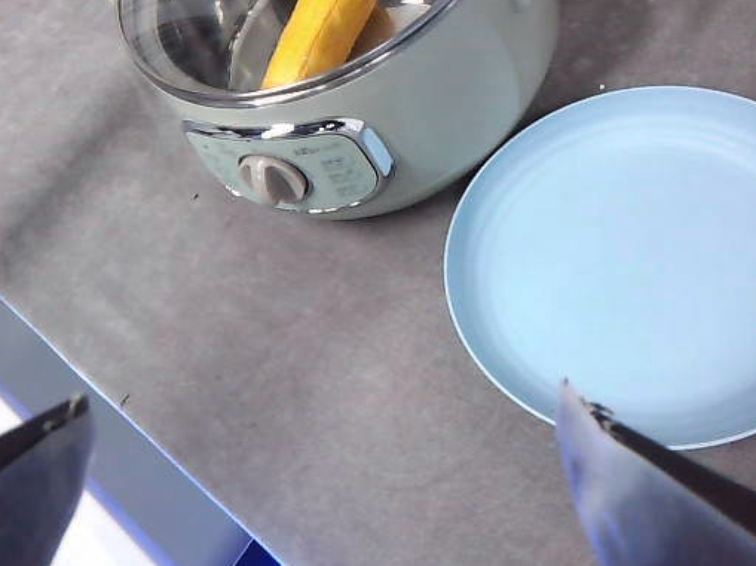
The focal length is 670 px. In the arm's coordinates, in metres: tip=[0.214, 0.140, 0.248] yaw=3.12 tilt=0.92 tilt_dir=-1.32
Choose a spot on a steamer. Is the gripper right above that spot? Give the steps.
Steamer: pixel (440, 109)
Spot straight below the gripper: (487, 559)
Offset right in the image ≈ 0.011 m, ignoring height (the point only appears left of the landing spot because of the viewpoint)
Offset up in the image ≈ 0.206 m
Image right, in the arm's axes = (cos(yaw), sin(yaw)) = (cos(3.12), sin(3.12)) = (-1.000, 0.022)
Image up, in the arm's axes = (-sin(yaw), cos(yaw)) = (-0.022, -1.000)
Move = offset right × image right + offset up × image up = 0.011 × (-1.000, 0.022) + 0.206 × (-0.022, -1.000) = (-0.016, -0.206) m
Target = tip + move = (0.214, 0.140) + (-0.016, -0.206) = (0.198, -0.066) m
Length of the move = √((-0.016)² + (-0.206)²) = 0.207 m
Lined up (within 0.02 m)? 0.207 ≥ 0.02, so no
